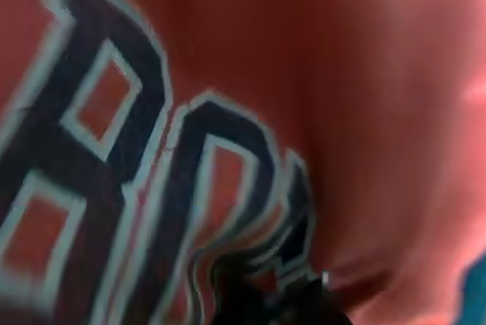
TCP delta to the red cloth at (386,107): Right by 4 cm; up by 1 cm; forward by 9 cm
